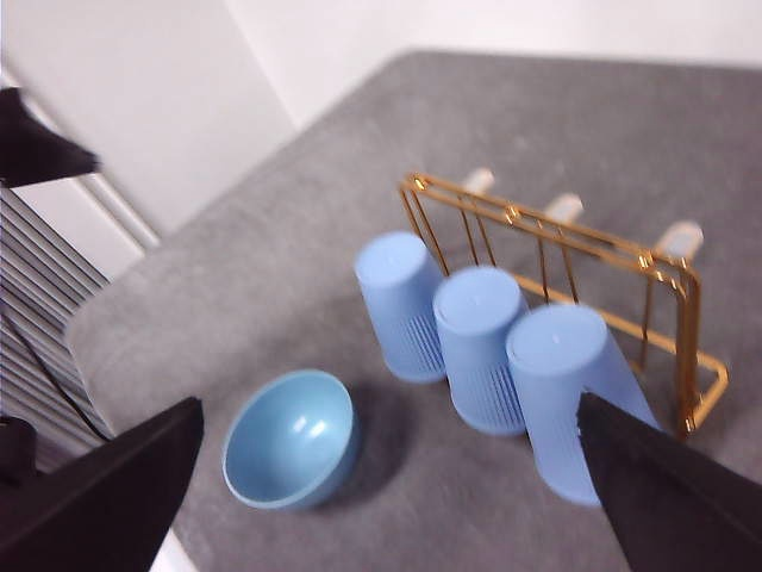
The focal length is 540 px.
Operator: In the gripper's own coordinates, how far up or down is the bowl @ (x=292, y=437) from its approach axis? Roughly is fine. Answer in a sentence.
Robot: From the hand camera's perspective, the bowl @ (x=292, y=437) is offset from the gripper centerline by 9 in down.
Operator: What is the distance that the fingertips are from the rack @ (x=561, y=237)? Roughly is fine. Answer in a sentence.
Robot: Right now, the rack @ (x=561, y=237) is 9 in from the gripper tips.
Operator: Is the bowl @ (x=292, y=437) to the gripper's left or to its right? Answer in a sentence.
Robot: Horizontally, the bowl @ (x=292, y=437) is offset from the gripper to the left.
Operator: What forward advance puts the fingertips level with the bowl @ (x=292, y=437)? Roughly is fine. Answer in a sentence.
Robot: Depth-wise, along the approach, the bowl @ (x=292, y=437) lies in front of the fingers by 12 in.
